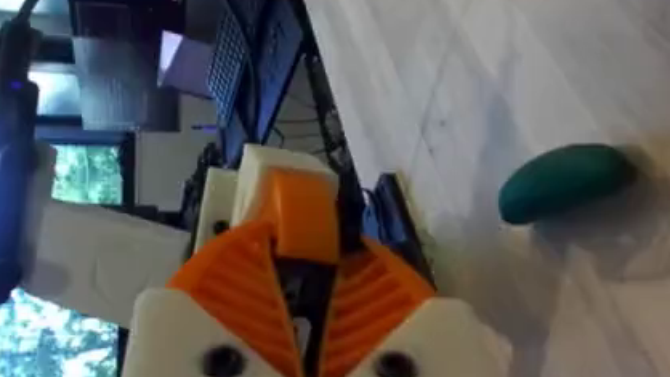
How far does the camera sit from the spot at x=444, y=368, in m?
0.144 m
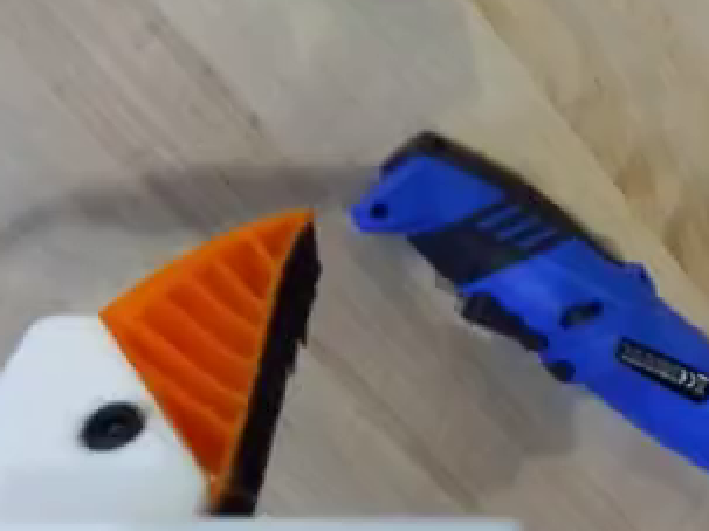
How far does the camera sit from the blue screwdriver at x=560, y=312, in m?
0.304 m
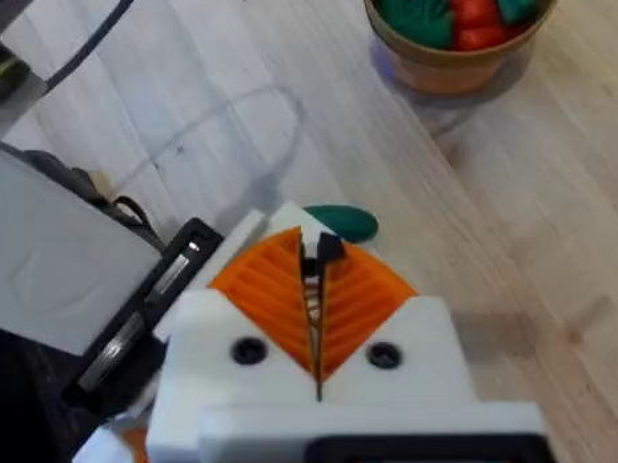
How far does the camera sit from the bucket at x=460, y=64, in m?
0.346 m
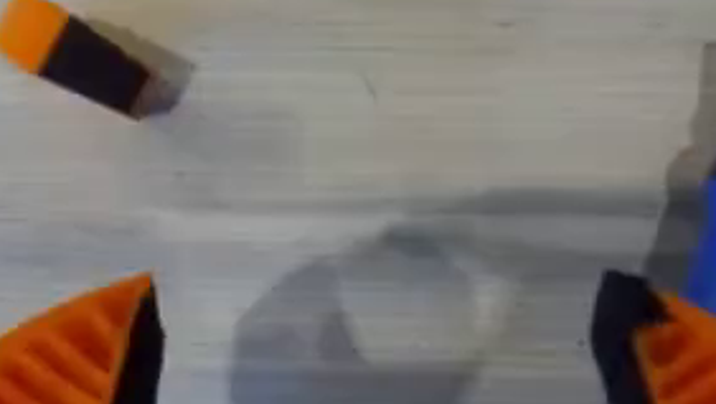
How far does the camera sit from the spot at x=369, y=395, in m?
0.327 m
